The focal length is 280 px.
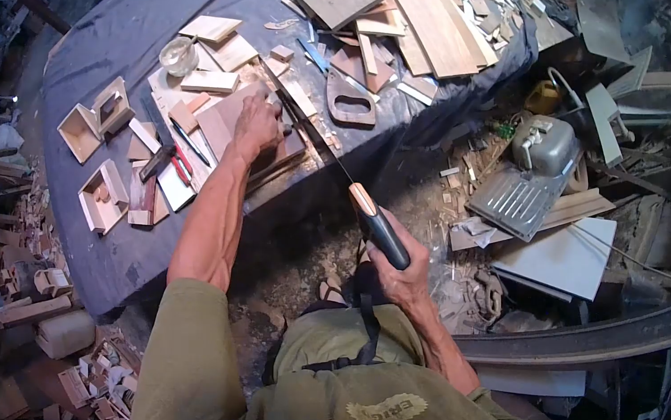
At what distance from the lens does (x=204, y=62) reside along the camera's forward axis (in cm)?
52.6

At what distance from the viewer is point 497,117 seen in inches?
59.05

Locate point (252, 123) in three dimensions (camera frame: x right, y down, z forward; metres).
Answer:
(-0.130, -0.137, 0.405)

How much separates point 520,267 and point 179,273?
1.431 meters

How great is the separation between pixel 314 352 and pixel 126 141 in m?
0.643

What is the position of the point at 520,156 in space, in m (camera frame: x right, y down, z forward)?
(0.988, -0.288, 1.196)

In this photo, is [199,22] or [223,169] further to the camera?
[199,22]

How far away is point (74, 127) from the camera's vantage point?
501 mm

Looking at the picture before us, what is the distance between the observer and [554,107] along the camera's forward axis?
1.593 metres

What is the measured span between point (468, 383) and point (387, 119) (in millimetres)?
523

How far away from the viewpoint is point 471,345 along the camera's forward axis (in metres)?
1.148

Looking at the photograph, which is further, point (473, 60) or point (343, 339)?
point (473, 60)

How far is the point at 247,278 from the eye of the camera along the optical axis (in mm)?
1248

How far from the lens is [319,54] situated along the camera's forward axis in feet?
1.852

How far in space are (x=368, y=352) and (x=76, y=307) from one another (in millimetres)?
1941

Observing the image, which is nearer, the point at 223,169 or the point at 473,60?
the point at 223,169

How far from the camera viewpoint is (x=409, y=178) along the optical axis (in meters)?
1.372

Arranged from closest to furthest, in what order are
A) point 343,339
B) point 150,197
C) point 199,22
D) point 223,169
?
point 223,169, point 343,339, point 150,197, point 199,22

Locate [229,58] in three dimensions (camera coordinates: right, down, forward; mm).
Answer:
(-235, -350, 524)

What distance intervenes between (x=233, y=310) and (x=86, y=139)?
1.053m

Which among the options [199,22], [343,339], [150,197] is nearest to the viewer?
[343,339]

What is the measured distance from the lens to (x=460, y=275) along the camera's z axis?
1.338 metres

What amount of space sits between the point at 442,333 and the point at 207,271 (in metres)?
0.312
